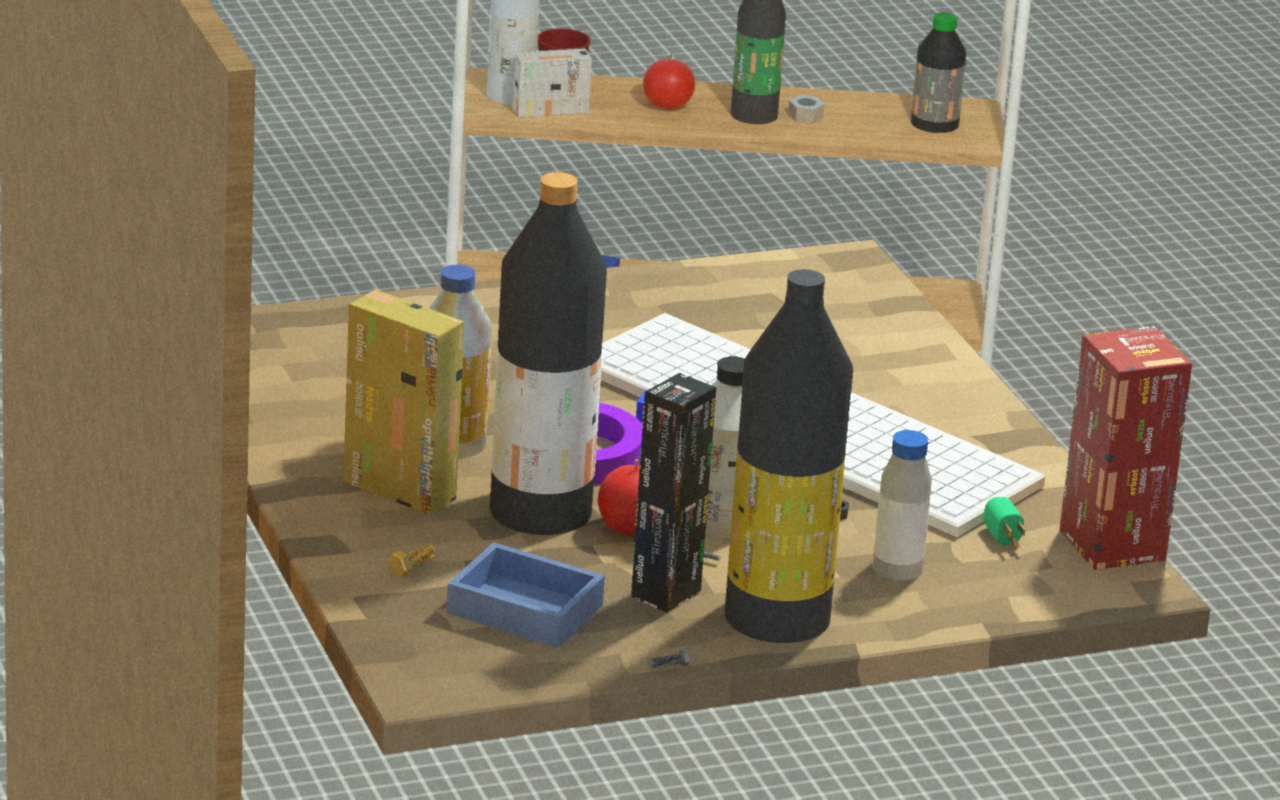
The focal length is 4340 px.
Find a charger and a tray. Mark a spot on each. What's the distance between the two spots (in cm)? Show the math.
Charger: pixel (1003, 521), depth ≈ 369.3 cm
Tray: pixel (525, 594), depth ≈ 357.9 cm
Offset across the image ≈ 40.8 cm
Depth offset = 369.3 - 357.9 = 11.4 cm
Distance = √(offset across the image² + depth offset²) = √(40.8² + 11.4²) = 42.4 cm
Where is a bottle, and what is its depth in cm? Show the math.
Position in the image: (789, 471)
Opposite edges: (773, 642), (807, 269)
Apparent span = √((807 - 773)² + (642 - 269)²) = 375 px
Physical span ≈ 31.9 cm
Distance = focal length × physical span / apparent span = 4340 × 31.9 / 375 = 369.2 cm
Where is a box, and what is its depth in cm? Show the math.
Position in the image: (1125, 447)
Opposite edges: (1111, 567), (1139, 328)
Apparent span = √((1139 - 1111)² + (567 - 328)²) = 241 px
Physical span ≈ 20.6 cm
Distance = focal length × physical span / apparent span = 4340 × 20.6 / 241 = 371.0 cm
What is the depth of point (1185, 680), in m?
5.307
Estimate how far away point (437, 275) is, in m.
6.178
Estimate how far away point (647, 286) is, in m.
4.109
